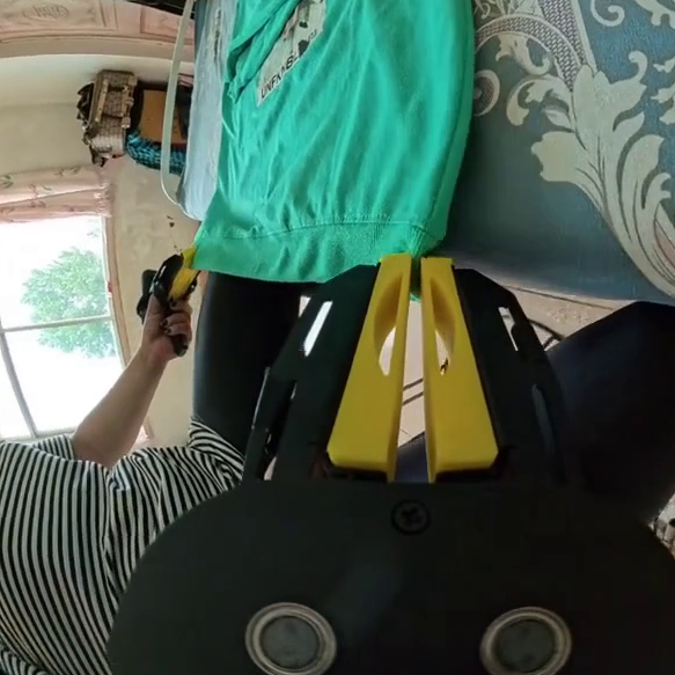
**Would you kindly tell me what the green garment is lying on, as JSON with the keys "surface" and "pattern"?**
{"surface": "blue fabric-like surface", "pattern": "pale leafy scrolls"}

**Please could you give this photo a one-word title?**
Laundry

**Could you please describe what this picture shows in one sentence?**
A person in a striped top holds one yellow-and-black gripper while another, close to the camera, reaches the hem of a green garment laid on a patterned blue surface.

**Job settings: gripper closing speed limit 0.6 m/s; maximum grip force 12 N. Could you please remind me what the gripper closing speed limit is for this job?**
The gripper closing speed limit is 0.6 m/s.

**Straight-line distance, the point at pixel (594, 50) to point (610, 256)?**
15.3 centimetres

